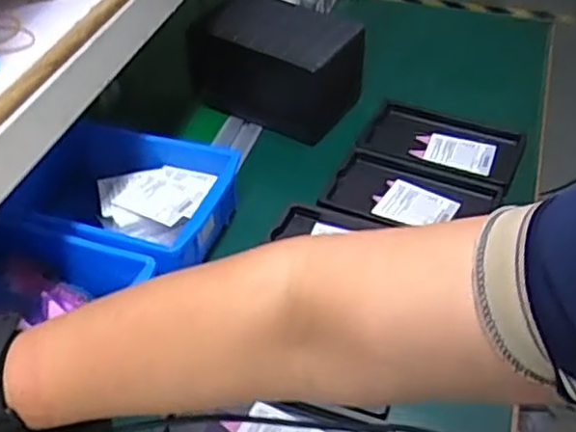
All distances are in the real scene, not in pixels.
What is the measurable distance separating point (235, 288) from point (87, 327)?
0.295 feet

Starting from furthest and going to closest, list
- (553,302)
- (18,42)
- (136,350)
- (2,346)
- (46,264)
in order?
(46,264)
(18,42)
(2,346)
(136,350)
(553,302)

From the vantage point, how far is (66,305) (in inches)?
22.16

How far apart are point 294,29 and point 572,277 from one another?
19.71 inches

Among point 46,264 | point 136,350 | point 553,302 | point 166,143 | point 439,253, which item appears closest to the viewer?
point 553,302

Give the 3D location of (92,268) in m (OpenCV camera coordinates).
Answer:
(-0.161, 0.043, 0.579)

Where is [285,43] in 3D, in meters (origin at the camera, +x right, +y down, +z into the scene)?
(-0.003, -0.171, 0.689)

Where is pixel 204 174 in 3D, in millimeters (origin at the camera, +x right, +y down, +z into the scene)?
(-79, -39, 654)

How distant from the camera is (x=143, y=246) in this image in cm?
55.1

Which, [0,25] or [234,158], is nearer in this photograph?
[0,25]

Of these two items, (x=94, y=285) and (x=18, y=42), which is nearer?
(x=18, y=42)

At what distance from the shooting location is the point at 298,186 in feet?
2.342

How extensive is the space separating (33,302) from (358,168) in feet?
1.085

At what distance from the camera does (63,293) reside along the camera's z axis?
0.567 metres

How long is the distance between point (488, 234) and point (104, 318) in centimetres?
20.9

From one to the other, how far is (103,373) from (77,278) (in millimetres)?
225

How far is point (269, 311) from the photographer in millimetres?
349

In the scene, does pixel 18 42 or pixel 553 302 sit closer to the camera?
pixel 553 302

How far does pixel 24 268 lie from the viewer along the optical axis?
0.583 m

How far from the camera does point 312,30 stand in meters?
0.713

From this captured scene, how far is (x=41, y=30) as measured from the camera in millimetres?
470

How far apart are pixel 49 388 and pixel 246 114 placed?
448mm

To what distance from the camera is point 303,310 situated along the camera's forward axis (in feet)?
1.121
